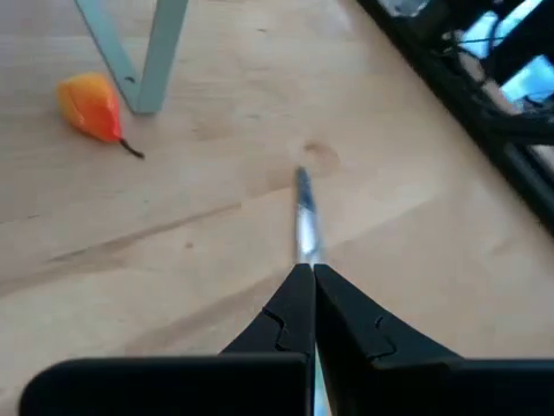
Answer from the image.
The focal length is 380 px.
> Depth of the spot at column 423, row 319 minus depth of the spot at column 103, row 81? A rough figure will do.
Just about 5 centimetres.
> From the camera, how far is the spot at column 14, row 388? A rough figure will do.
13 centimetres.
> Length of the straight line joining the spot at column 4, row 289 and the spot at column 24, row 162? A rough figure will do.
I get 6 centimetres.
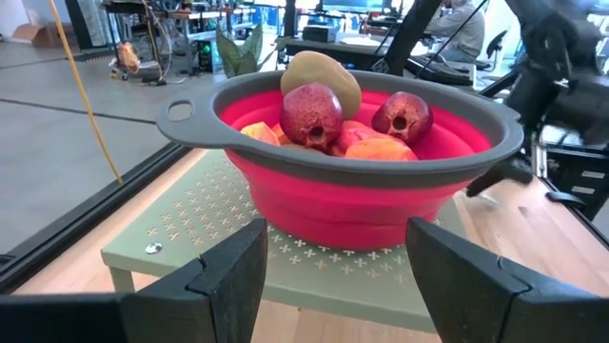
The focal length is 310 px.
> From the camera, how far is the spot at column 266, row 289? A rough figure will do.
17 centimetres.
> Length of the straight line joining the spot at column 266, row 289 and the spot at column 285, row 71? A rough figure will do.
I get 17 centimetres.
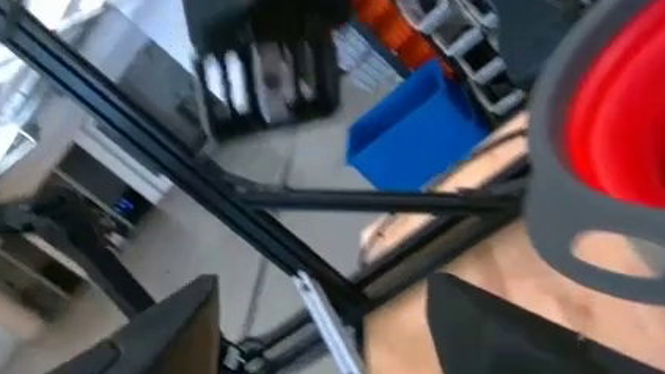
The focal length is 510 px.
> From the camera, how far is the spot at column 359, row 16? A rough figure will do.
249 centimetres.
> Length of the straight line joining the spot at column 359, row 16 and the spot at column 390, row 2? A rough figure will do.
I get 16 centimetres.
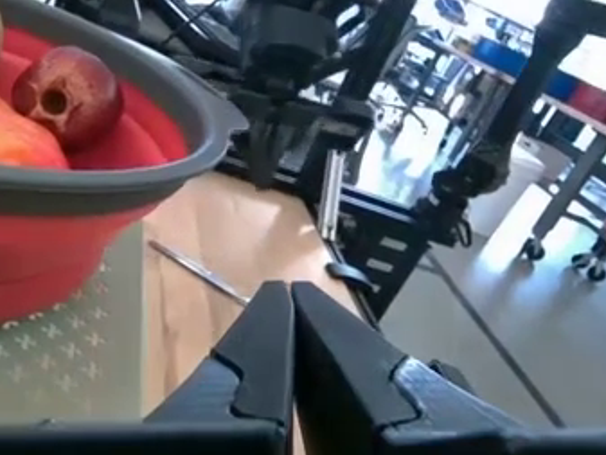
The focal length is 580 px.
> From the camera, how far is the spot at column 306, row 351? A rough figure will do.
9 centimetres.
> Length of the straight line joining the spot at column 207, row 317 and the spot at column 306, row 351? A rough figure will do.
I get 45 centimetres.
